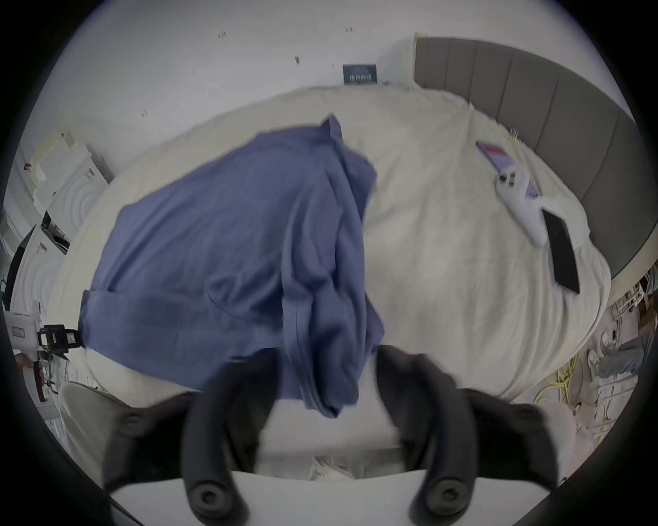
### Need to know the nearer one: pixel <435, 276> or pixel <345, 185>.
pixel <435, 276>

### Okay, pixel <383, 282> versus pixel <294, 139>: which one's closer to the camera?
pixel <383, 282>

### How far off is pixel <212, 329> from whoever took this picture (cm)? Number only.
19.1

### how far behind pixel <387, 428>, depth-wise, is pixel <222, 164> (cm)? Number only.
18.0

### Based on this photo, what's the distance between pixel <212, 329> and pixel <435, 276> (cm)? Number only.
24.8

